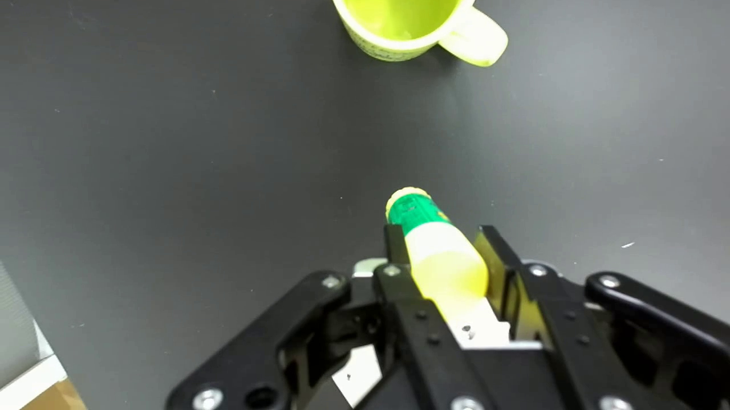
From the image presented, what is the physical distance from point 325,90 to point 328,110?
16 mm

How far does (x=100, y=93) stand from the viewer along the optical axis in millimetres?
345

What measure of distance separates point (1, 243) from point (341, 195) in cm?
31.6

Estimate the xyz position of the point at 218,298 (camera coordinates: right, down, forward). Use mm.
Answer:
(-138, 85, 390)

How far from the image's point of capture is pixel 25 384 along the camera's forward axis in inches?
24.38

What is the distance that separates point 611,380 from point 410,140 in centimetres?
28.7

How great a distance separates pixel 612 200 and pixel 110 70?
431mm

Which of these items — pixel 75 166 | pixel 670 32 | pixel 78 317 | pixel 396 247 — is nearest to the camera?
pixel 396 247

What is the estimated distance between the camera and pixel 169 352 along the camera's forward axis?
0.408 m

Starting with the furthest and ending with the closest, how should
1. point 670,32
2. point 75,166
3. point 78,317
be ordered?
point 78,317 > point 75,166 > point 670,32

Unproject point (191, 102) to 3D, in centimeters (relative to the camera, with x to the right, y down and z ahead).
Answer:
(-14.5, -8.7, 34.5)

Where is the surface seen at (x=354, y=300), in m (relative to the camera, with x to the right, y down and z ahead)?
(-0.004, 0.027, 0.121)

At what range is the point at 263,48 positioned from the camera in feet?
1.092

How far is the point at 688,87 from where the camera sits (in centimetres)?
33.3

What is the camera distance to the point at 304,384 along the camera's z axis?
105mm

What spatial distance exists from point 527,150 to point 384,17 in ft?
0.517

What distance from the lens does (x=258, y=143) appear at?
13.86 inches

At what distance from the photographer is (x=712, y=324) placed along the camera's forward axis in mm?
101

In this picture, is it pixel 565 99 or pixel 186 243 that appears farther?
pixel 186 243

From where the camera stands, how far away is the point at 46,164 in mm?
362

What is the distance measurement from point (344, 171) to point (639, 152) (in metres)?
0.245

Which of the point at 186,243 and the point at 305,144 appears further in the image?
the point at 186,243

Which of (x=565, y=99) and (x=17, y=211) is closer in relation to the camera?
(x=565, y=99)
